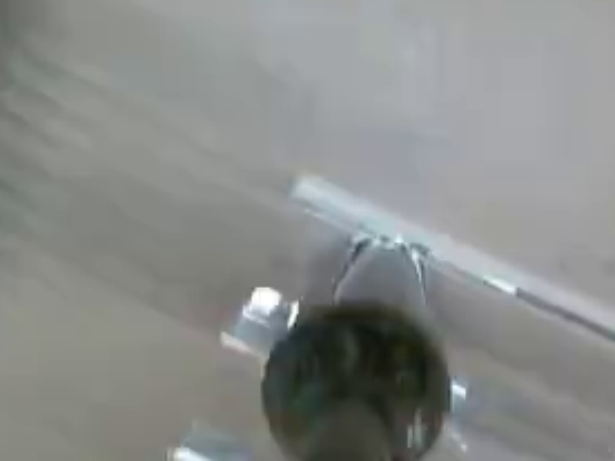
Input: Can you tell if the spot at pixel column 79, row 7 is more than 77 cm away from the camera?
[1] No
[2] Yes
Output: 1
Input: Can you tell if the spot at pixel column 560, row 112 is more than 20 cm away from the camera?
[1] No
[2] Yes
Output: 2
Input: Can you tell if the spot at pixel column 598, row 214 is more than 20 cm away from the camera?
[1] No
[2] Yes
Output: 2
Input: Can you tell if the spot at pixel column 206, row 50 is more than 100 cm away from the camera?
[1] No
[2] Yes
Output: 1
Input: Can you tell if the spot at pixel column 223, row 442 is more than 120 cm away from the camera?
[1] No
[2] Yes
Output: 1
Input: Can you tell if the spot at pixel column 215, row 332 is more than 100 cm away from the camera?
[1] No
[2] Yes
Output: 1
